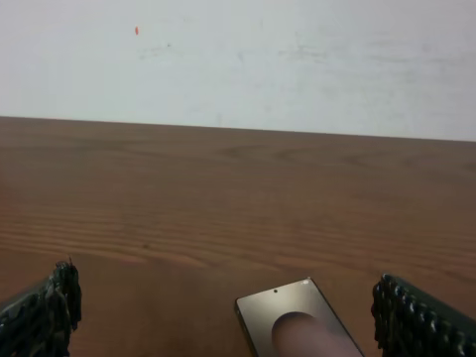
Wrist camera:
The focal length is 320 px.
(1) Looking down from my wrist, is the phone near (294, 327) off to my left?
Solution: nope
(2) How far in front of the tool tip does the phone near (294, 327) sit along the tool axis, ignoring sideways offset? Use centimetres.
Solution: 10.6 cm
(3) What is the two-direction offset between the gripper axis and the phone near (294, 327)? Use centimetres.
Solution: right 4.9 cm, down 14.6 cm
